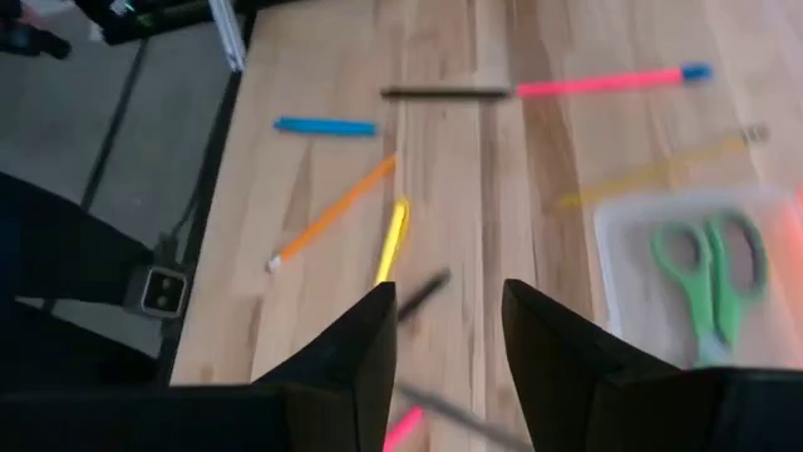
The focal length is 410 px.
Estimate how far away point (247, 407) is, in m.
0.034
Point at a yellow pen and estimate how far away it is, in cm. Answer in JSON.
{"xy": [397, 230], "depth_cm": 38.9}
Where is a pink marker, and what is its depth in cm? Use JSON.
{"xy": [695, 70], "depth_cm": 36.6}
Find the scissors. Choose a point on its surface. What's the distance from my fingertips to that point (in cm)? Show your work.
Where the fingertips would meet: at (447, 296), depth: about 10.9 cm
Scissors: at (718, 299), depth: about 28.9 cm
Forward = object depth - fingertip depth = 28.9 - 10.9 = 18.0 cm
Right of the fingertips: about 21.2 cm
Down from the fingertips: about 3.3 cm
Straight-line distance = sqrt(forward^2 + right^2 + down^2) = sqrt(18.0^2 + 21.2^2 + 3.3^2) = 28.0 cm
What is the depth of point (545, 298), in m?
0.090
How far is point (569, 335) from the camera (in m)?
0.071
